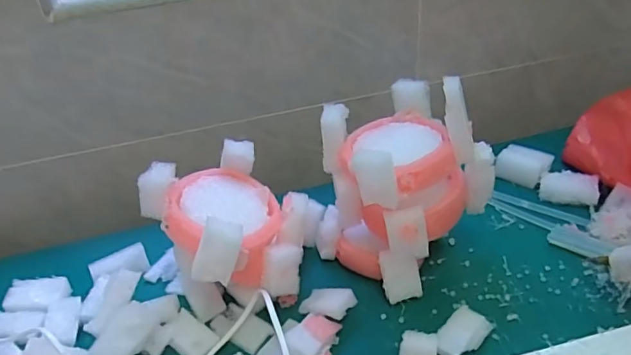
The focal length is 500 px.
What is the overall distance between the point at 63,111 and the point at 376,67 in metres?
0.421

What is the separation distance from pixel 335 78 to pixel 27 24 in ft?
1.252

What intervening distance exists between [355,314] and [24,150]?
48.6 cm

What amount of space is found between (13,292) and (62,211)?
9.28 inches

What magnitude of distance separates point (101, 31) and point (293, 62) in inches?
9.40

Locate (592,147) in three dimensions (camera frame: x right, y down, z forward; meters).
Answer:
(0.315, -0.034, 0.571)

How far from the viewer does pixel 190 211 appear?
0.443 metres

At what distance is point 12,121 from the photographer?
2.063 feet

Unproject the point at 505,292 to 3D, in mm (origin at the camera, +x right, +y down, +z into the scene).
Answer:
(180, 109, 474)

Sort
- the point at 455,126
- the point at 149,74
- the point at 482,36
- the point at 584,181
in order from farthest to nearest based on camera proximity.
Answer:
the point at 482,36, the point at 149,74, the point at 584,181, the point at 455,126

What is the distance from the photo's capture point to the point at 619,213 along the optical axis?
0.508 m

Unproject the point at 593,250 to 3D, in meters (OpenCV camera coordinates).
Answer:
(0.276, 0.072, 0.498)

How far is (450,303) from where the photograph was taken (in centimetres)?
46.9

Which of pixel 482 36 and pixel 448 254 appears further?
pixel 482 36

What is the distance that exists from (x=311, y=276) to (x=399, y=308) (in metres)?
0.094

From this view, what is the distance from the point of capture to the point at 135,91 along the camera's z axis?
64.5 cm

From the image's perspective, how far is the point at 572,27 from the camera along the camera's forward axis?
0.754 metres

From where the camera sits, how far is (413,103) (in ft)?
1.616

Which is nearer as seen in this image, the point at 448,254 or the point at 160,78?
the point at 448,254

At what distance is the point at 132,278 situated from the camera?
468 mm

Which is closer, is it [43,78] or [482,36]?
[43,78]

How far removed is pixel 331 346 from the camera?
429 millimetres

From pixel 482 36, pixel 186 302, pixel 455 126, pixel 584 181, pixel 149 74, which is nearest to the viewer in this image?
pixel 455 126
